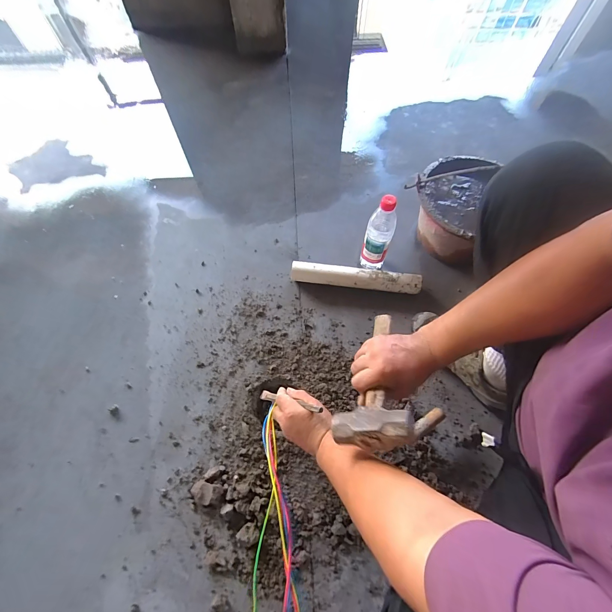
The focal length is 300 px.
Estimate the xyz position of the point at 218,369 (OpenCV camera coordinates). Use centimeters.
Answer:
(-20.3, 14.6, 68.4)

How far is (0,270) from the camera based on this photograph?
80.8cm

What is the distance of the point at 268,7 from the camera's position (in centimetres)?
115.3

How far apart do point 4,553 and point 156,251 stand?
0.694 meters

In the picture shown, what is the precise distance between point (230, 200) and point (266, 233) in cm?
19.0

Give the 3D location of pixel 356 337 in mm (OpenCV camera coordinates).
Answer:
(123, 77, 718)

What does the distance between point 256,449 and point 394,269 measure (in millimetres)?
575

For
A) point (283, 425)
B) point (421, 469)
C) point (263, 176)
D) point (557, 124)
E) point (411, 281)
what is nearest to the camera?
point (283, 425)

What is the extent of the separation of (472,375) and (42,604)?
89.2cm

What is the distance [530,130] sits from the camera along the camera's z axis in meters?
1.094

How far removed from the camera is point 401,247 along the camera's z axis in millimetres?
878

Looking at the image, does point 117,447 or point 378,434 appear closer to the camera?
point 378,434

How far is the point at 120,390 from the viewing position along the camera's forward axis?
0.668 metres

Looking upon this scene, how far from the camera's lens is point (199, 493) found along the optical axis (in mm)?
556

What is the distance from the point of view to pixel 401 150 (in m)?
1.036

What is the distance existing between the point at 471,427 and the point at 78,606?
2.595 feet

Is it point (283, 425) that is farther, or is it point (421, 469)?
point (421, 469)

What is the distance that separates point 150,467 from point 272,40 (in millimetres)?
1648

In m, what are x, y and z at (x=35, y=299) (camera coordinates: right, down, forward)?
(-0.704, -0.017, 0.769)

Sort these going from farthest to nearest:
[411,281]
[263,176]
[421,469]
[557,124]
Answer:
[557,124] > [263,176] > [411,281] > [421,469]

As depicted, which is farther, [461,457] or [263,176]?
[263,176]

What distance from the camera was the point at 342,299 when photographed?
0.765 m

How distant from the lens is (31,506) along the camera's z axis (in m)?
0.573
